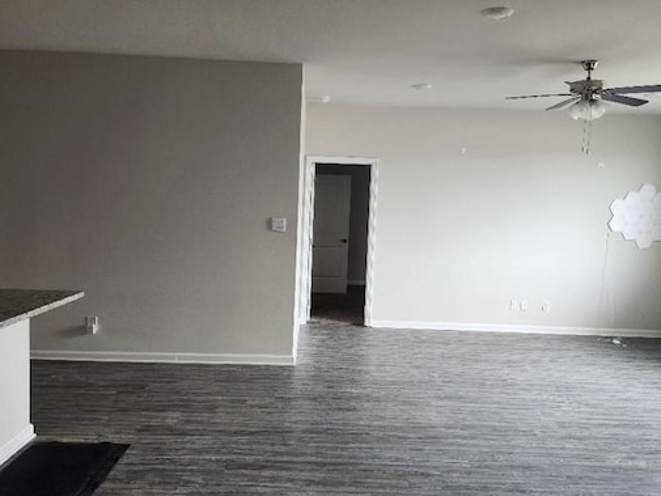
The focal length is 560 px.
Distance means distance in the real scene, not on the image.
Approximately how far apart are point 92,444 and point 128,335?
1.86m

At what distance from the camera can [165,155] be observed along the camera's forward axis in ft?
16.5

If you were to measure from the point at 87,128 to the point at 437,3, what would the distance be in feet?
10.5

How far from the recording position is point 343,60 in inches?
190

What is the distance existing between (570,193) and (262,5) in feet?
16.1

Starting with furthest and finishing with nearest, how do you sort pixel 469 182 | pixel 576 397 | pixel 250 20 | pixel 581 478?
1. pixel 469 182
2. pixel 576 397
3. pixel 250 20
4. pixel 581 478

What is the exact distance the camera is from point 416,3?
3438mm

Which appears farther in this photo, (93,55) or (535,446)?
(93,55)

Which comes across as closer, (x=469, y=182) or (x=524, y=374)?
(x=524, y=374)

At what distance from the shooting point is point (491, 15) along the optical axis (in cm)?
357

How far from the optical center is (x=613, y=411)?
423 centimetres

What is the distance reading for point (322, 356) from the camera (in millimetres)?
5547

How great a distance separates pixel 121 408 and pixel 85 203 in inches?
79.1

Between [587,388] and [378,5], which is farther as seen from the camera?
[587,388]

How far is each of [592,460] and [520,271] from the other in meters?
3.91

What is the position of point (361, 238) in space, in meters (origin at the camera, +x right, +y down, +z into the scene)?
(0.59, -0.17, 10.70)

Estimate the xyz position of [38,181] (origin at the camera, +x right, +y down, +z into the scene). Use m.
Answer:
(-2.58, -0.59, 4.96)

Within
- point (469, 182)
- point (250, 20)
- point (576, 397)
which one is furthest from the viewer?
point (469, 182)

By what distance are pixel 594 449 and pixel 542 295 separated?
12.3 ft

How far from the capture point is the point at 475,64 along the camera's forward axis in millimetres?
4840

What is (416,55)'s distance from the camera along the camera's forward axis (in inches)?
181

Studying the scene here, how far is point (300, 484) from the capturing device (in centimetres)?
287

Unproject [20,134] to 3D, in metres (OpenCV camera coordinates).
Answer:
(-2.72, -1.00, 4.93)
